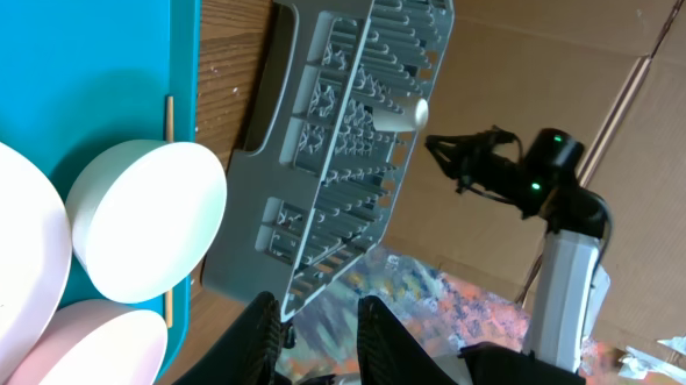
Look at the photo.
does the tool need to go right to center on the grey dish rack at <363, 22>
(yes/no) Yes.
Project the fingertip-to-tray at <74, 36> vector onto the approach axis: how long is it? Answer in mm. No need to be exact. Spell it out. One hundred fifty-nine millimetres.
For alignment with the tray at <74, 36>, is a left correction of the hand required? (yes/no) Yes.
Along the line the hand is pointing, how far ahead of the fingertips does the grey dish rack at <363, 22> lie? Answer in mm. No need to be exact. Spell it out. Two hundred eighty-two millimetres.
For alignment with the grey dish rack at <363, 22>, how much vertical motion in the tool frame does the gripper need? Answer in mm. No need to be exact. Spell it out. Forty-eight millimetres up.
